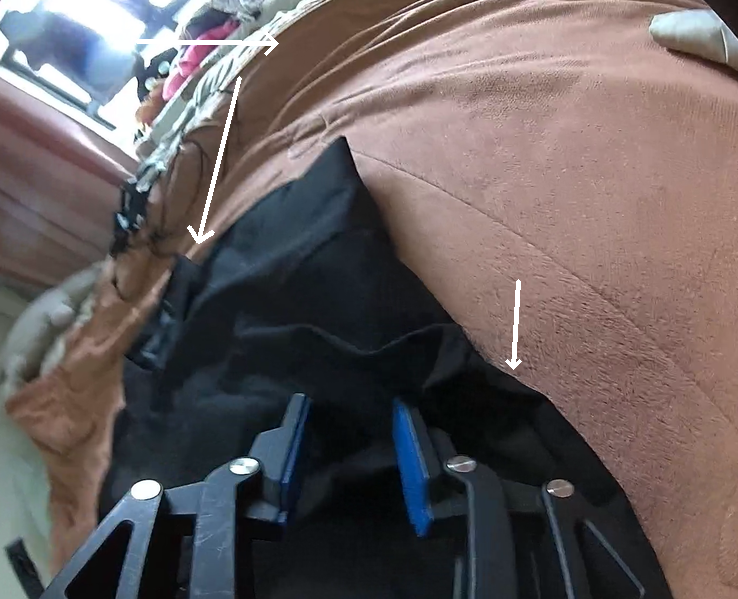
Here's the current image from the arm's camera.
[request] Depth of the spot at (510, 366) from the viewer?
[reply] 10.2 cm.
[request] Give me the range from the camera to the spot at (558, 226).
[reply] 11.0 cm.
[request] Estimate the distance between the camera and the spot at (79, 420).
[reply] 47.8 cm.
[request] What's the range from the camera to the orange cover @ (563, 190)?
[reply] 11.3 cm.
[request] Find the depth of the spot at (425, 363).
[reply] 10.5 cm.
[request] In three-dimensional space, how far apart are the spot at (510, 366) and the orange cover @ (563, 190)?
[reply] 7.4 cm.
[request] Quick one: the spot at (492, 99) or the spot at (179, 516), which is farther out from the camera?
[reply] The spot at (492, 99).
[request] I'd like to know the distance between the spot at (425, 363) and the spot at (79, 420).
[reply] 77.1 cm.
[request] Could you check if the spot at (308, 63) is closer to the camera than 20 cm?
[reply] No.
